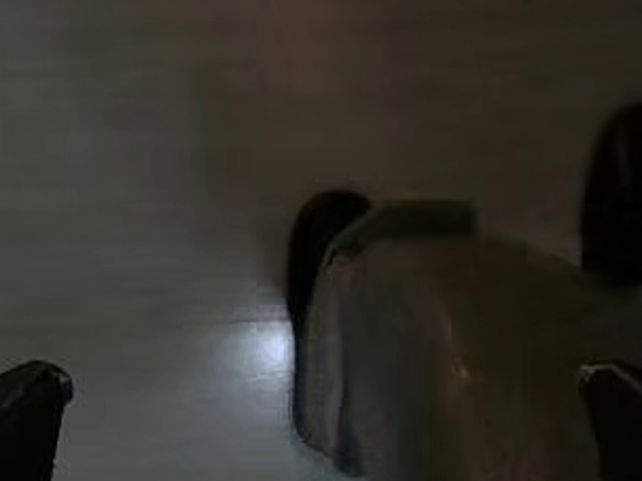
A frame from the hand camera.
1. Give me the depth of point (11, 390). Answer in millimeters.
92 mm
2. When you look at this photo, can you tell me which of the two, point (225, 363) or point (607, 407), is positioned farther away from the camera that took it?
Point (225, 363)
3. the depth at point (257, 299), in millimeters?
614 mm
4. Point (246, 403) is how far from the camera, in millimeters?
615 mm
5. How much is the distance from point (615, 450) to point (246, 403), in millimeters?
527 mm
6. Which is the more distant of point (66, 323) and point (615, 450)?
Point (66, 323)
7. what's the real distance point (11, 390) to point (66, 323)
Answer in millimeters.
537 mm
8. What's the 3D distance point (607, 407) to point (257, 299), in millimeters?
514 mm
